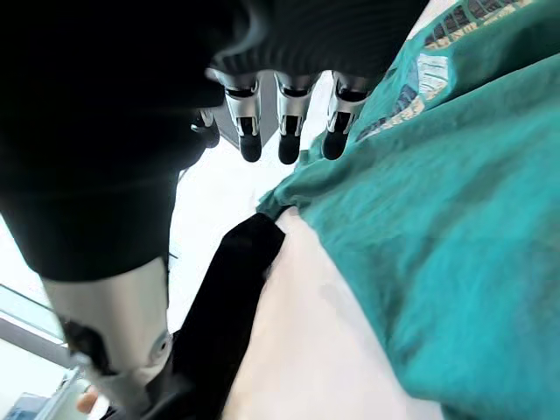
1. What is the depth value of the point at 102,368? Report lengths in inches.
2.6in
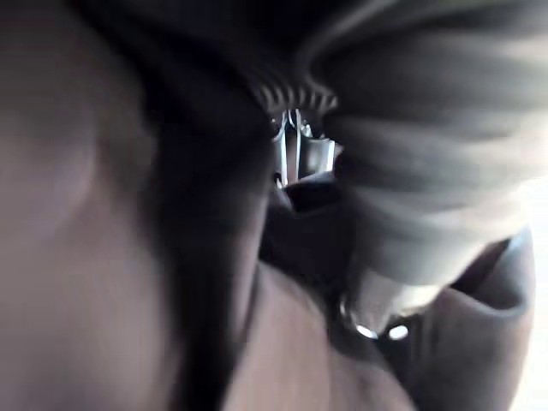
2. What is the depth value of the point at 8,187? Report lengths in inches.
2.9in
